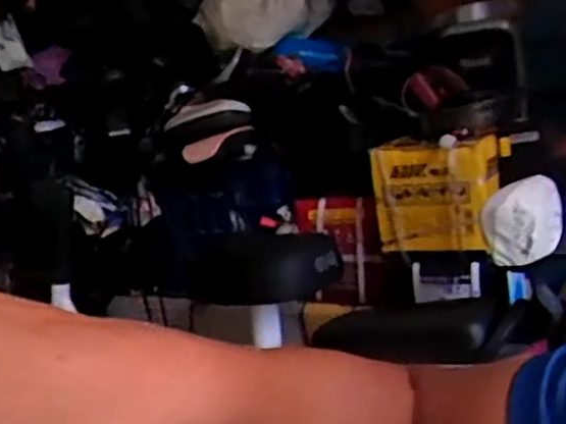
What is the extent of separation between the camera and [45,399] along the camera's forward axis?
0.585 ft

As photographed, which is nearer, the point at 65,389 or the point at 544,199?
the point at 65,389

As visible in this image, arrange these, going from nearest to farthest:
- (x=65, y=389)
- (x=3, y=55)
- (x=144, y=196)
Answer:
(x=65, y=389)
(x=144, y=196)
(x=3, y=55)

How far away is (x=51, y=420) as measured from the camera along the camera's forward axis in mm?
178

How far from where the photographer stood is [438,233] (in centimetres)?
128.0

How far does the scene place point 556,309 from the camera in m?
0.974

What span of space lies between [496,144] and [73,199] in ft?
2.872

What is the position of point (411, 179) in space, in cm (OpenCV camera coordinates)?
(22.6, -5.7, 127.6)

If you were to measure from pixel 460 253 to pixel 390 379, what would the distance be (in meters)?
0.900

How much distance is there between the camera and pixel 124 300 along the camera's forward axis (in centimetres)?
166.2

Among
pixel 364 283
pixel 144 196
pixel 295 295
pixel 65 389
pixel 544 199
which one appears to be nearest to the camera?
pixel 65 389

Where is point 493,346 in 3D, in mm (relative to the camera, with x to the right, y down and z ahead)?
(292, 186, 1005)

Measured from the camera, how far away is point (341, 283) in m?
1.421

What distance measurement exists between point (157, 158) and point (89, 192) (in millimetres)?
184

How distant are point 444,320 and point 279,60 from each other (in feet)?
2.682

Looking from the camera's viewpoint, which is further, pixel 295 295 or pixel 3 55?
pixel 3 55

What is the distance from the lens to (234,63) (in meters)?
1.622

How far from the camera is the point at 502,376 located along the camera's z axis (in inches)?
14.73

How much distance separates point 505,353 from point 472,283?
257mm

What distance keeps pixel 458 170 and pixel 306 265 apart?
323mm

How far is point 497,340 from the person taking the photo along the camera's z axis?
3.292 feet

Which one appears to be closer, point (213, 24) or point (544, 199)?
point (544, 199)

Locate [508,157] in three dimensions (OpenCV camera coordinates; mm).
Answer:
(420, -102, 1347)
